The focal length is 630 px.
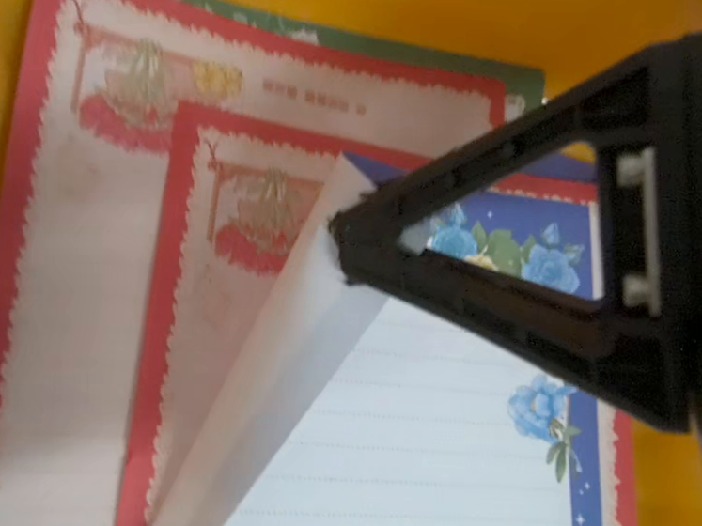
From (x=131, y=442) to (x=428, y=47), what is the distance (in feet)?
0.524

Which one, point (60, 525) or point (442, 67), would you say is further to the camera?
point (442, 67)

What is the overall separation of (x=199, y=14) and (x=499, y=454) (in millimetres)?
171

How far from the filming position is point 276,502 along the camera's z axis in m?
0.195

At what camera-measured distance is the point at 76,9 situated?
18.8cm

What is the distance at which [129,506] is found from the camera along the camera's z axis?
18.0 cm

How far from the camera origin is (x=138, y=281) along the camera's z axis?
190 mm

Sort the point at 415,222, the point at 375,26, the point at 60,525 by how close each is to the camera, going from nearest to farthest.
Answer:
the point at 415,222, the point at 60,525, the point at 375,26

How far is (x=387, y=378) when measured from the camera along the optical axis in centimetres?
21.2

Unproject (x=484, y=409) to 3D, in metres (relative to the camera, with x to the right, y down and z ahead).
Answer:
(0.045, 0.046, 0.222)

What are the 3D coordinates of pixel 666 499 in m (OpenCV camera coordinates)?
(0.105, 0.073, 0.223)

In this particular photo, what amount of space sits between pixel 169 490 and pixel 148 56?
0.124 meters

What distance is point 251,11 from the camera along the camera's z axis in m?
0.210

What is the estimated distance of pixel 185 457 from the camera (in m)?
0.186

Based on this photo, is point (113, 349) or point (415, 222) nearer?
point (415, 222)

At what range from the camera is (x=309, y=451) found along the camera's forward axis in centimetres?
20.0

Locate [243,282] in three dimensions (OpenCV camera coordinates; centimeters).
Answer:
(-3.4, 0.5, 19.9)

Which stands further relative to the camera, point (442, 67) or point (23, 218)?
point (442, 67)

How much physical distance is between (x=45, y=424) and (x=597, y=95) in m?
0.161

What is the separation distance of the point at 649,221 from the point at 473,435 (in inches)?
4.78

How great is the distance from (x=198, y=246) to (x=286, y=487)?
0.074 m

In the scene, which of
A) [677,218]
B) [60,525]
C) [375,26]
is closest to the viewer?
[677,218]

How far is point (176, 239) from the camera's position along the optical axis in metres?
0.195
